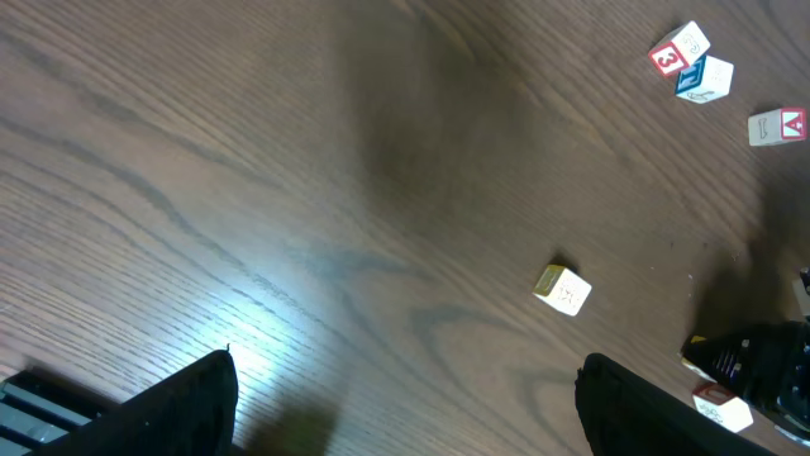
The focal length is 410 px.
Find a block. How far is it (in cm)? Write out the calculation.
Position in the image: (561, 289)
Opposite edges: (541, 276), (583, 302)
Apparent span = sqrt((583 - 541)^2 + (302 - 276)^2) = 49 px
Actual span: about 3.9 cm
Distance = focal length * actual span / apparent span = 410 * 3.9 / 49 = 32.6 cm
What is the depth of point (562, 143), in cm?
37.2
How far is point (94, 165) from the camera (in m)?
0.302
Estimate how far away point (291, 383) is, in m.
0.328
